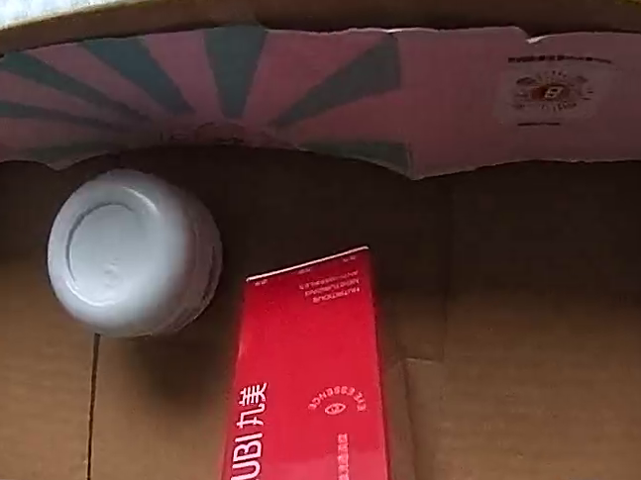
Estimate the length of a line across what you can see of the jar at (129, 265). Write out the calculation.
Actual size ≈ 5.3 cm
Edges: (96, 332), (170, 184)
Apparent size = √((170 − 96)² + (332 − 184)²) = 165 px
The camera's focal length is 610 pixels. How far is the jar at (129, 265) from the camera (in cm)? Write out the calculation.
Depth = focal length × actual size / apparent size = 610 × 5.3 / 165 = 19.6 cm
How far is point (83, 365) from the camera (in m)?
0.23
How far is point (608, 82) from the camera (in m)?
0.13
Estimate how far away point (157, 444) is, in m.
0.23
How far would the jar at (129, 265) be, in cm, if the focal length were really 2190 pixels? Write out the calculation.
Depth = focal length × actual size / apparent size = 2190 × 5.3 / 165 = 70.3 cm
